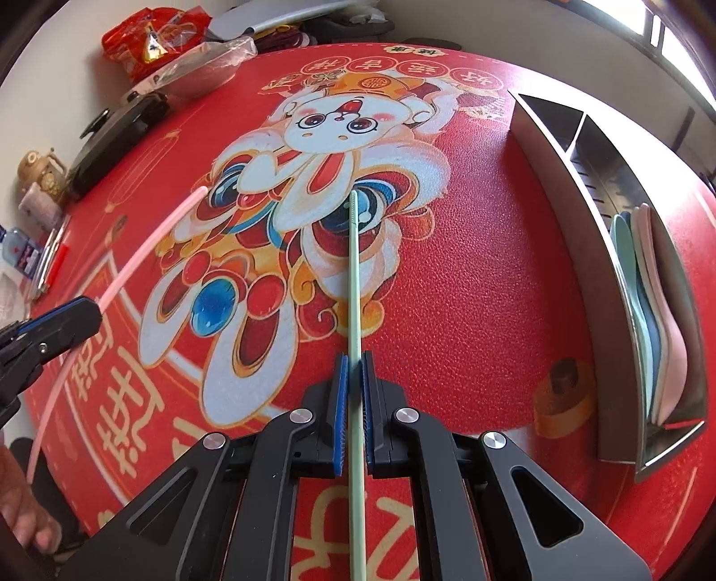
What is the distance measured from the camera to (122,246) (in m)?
0.201

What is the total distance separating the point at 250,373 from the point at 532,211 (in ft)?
0.660

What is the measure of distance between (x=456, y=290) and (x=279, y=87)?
346 millimetres

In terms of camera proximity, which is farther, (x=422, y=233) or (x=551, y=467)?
(x=422, y=233)

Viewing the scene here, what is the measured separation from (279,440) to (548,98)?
12.07 inches

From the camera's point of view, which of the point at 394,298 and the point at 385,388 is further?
the point at 394,298

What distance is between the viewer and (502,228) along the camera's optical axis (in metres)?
0.149

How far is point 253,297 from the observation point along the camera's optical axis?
153mm

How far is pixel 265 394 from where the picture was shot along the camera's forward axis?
129 mm

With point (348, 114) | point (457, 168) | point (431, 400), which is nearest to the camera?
point (431, 400)

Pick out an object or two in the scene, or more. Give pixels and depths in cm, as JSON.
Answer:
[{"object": "green chopstick", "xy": [354, 277], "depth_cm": 14.5}, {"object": "steel utensil tray", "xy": [577, 233], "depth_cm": 12.2}]

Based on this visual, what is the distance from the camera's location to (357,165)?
0.187 m

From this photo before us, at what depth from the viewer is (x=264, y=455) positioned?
0.200 feet

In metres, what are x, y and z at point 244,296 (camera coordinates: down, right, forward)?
(0.000, -0.064, 0.155)

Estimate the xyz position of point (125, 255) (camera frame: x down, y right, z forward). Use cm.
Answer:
(-4.0, -21.6, 19.5)

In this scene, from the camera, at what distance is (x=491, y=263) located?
14.1 centimetres

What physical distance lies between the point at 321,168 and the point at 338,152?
2.2 centimetres

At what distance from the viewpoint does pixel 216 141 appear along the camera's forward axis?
0.798 feet
